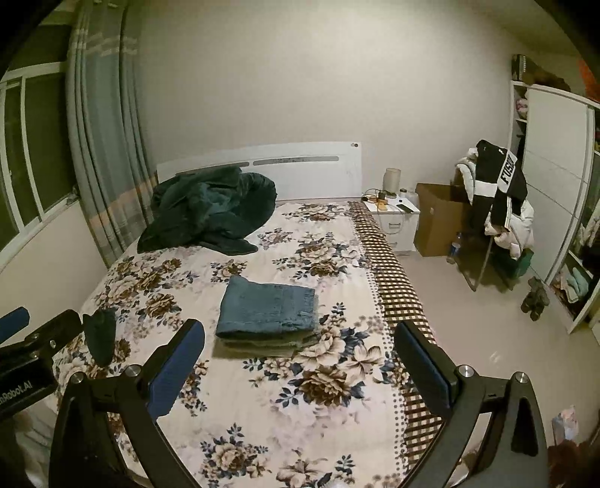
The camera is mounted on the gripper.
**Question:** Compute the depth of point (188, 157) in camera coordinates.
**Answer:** Approximately 68.4 in

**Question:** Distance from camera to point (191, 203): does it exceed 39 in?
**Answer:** Yes

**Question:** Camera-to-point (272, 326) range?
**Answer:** Approximately 26.6 in

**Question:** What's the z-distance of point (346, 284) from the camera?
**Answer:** Approximately 40.1 in

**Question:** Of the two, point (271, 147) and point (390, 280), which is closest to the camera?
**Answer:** Point (390, 280)

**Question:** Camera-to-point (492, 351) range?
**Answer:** Approximately 44.6 in

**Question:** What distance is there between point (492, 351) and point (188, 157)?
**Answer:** Approximately 113.9 in

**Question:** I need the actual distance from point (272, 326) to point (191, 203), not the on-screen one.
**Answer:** Approximately 38.9 in

